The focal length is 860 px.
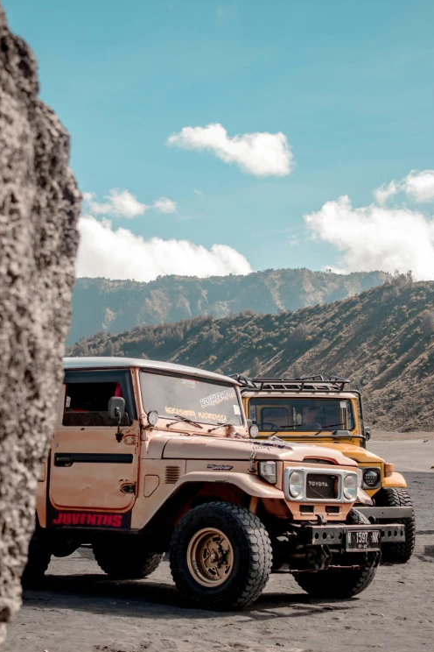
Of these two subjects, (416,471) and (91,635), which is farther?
(416,471)

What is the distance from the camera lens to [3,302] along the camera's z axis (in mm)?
1948

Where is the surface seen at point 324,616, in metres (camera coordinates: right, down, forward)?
(0.90, 2.44, 7.26)

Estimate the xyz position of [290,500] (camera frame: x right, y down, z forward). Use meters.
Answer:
(0.64, 1.52, 7.50)

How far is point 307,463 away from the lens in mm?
7827

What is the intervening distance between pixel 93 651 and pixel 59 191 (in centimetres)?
426

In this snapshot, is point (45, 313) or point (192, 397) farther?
point (192, 397)

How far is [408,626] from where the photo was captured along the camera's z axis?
6797 millimetres

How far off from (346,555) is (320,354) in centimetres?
5877

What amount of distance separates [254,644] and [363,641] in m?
0.82

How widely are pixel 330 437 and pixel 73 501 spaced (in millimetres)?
4737

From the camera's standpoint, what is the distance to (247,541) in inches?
272

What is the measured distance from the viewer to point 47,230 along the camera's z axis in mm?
2225

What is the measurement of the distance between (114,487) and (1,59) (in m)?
6.29

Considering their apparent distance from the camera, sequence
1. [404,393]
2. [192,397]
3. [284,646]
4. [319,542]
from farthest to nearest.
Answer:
[404,393] > [192,397] > [319,542] > [284,646]

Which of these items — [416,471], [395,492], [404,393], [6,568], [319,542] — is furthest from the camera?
[404,393]

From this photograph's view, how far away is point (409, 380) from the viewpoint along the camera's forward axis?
5349 cm

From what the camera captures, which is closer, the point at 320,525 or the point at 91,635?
the point at 91,635

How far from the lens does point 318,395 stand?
12.3 metres

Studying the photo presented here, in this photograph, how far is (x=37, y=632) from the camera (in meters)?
6.25

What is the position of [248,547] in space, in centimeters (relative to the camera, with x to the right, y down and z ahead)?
(25, 177, 692)

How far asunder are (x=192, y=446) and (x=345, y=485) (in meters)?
1.56

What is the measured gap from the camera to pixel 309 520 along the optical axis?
25.3 ft
